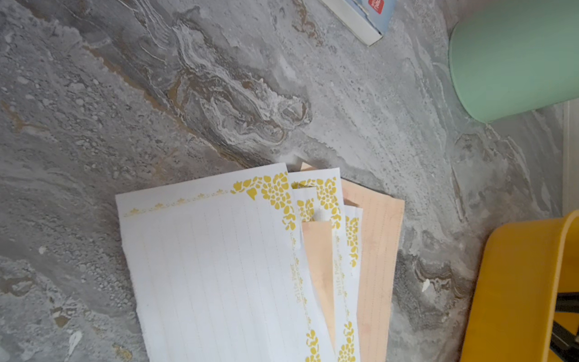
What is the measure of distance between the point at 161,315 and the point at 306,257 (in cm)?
9.4

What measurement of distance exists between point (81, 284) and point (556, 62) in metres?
0.36

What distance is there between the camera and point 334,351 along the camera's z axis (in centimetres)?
20.3

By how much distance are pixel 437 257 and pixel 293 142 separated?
6.73 inches

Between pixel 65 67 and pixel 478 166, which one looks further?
pixel 478 166

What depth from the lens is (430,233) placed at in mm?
283

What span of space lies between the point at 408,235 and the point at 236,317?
0.17 m

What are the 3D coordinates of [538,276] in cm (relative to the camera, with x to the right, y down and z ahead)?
(19.8, 7.3, 26.0)

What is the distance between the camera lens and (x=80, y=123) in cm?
14.8

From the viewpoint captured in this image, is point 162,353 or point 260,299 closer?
point 162,353

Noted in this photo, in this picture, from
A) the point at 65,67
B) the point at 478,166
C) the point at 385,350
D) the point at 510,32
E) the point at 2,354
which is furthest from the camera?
the point at 478,166

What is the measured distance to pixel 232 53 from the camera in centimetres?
20.0

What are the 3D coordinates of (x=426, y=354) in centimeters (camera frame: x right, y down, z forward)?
(11.5, 13.9, 26.2)

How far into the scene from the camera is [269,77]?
0.700 feet

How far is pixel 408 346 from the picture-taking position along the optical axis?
9.88 inches

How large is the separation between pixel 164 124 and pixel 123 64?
0.116 feet

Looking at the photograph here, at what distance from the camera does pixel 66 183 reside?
14.1cm

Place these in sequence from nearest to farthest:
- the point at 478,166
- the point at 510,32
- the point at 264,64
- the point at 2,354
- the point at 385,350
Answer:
the point at 2,354 → the point at 264,64 → the point at 385,350 → the point at 510,32 → the point at 478,166

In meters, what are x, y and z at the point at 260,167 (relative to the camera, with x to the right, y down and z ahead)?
(-0.018, -0.007, 0.184)

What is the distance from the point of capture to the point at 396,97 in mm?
281

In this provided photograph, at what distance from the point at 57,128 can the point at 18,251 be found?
0.189ft

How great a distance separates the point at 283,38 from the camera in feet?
0.73

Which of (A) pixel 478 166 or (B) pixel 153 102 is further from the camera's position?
(A) pixel 478 166
